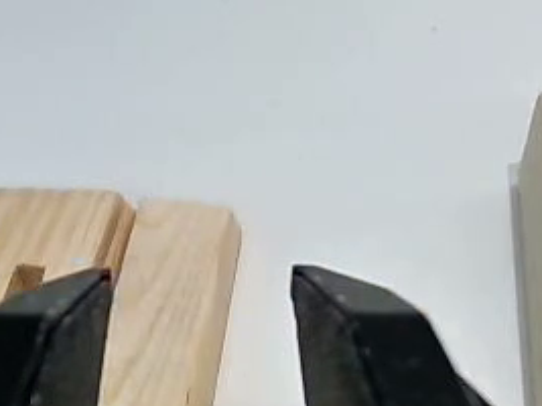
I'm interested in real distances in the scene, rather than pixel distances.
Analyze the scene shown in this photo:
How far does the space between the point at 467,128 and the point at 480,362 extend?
89 millimetres

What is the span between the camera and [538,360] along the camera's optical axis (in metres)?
0.172

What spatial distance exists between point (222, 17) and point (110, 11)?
6.8cm

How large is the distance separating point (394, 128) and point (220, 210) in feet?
0.253

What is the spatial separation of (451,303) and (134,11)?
222 mm

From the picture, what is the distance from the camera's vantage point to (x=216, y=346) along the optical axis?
0.194m

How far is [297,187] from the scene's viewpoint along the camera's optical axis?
23.4 centimetres

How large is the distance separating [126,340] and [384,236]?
0.093m

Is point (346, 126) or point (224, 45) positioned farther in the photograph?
point (224, 45)

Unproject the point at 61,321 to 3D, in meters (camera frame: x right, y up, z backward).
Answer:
(-0.025, -0.014, -0.071)

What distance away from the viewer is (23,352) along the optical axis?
0.065 m

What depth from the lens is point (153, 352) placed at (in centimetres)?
18.2

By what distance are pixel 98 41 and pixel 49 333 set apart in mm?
273

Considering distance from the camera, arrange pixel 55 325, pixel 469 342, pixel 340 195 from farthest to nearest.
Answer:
pixel 340 195 > pixel 469 342 > pixel 55 325

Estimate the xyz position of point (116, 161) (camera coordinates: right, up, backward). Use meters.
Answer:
(-0.067, 0.018, -0.264)

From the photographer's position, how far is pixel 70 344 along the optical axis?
2.86 inches

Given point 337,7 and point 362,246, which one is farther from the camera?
point 337,7

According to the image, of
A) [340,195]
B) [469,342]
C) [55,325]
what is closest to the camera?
[55,325]

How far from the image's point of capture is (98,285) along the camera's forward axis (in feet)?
0.288

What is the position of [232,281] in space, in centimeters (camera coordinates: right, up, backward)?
(-1.3, -2.7, -20.9)

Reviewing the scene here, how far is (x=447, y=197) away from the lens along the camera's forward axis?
0.720ft

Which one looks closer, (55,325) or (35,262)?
(55,325)

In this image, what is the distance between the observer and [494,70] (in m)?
0.249
